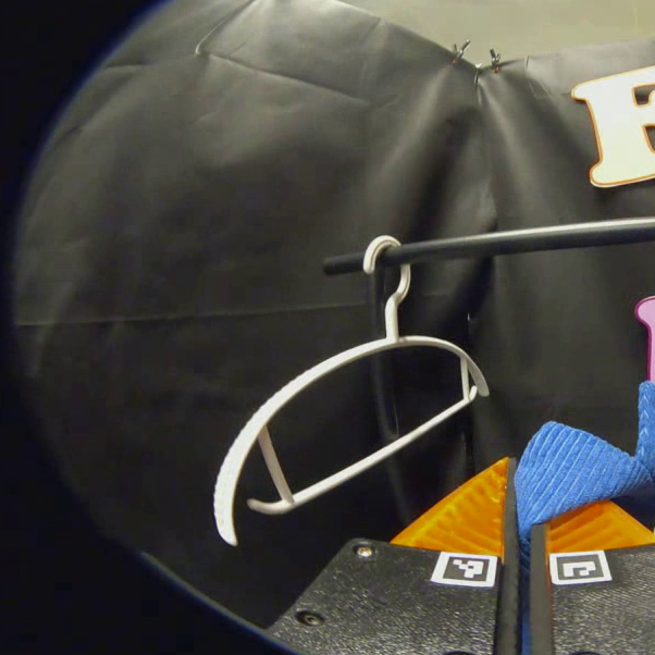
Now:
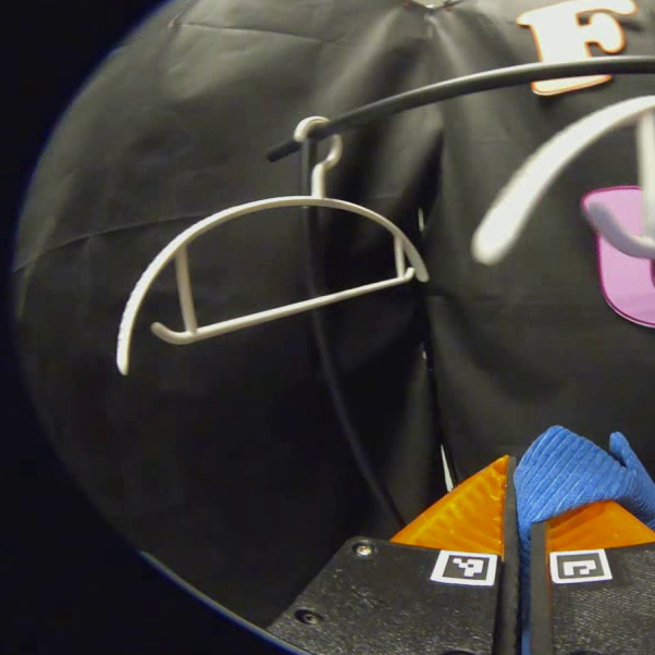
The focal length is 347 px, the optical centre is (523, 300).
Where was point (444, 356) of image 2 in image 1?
[484, 447]
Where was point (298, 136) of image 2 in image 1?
[367, 263]
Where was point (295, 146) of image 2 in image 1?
[359, 268]
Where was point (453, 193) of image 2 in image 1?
[506, 295]
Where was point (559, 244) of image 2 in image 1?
[608, 347]
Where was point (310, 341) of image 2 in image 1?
[360, 446]
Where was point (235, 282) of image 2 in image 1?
hidden
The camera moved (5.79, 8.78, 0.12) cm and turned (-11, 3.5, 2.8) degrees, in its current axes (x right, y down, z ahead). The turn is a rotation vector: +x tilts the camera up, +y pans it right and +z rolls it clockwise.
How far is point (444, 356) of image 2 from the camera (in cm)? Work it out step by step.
In image 1: (484, 447)
Lens distortion: too large to triangulate
Depth by eye ~ 71.8 cm
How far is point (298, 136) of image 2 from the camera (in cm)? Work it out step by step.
In image 1: (367, 263)
Lens distortion: too large to triangulate
Depth by eye ~ 22.1 cm
